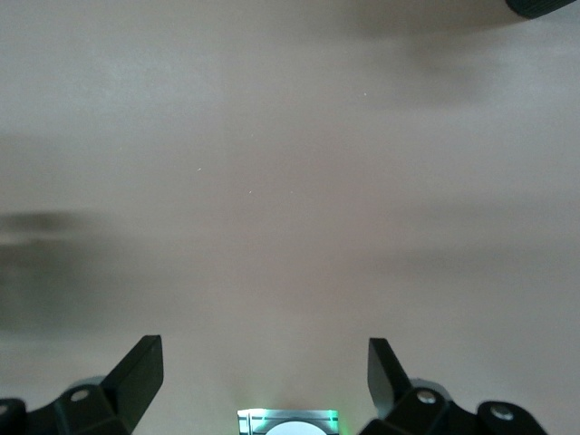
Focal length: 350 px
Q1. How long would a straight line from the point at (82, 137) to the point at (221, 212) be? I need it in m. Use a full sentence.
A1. From the point at (82, 137) to the point at (221, 212) it is 0.254 m.

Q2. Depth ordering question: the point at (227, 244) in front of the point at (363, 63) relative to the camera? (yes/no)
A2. No.

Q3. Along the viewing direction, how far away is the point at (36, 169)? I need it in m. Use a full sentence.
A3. The range from the camera to the point at (36, 169) is 0.579 m.

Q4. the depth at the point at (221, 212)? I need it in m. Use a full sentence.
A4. As far as I can tell, the point at (221, 212) is 0.584 m from the camera.

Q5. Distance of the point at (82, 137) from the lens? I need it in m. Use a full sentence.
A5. The point at (82, 137) has a depth from the camera of 0.562 m.

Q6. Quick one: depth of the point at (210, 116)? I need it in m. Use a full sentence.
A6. The estimated depth of the point at (210, 116) from the camera is 0.545 m.

